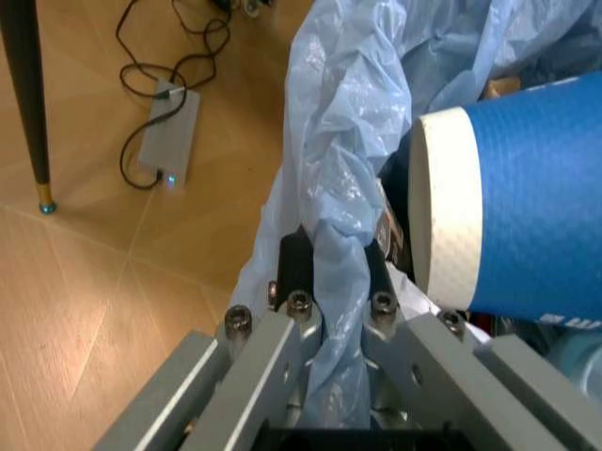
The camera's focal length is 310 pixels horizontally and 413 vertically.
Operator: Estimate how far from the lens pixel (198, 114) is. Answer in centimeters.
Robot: Around 106.1 centimetres.
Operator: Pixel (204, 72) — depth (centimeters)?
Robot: Around 113.0 centimetres.
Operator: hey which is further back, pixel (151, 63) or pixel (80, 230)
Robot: Pixel (151, 63).
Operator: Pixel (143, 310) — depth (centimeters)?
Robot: Around 80.9 centimetres.
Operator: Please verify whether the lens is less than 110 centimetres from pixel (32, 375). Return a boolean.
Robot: True
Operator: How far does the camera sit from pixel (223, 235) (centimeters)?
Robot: Around 96.0 centimetres.
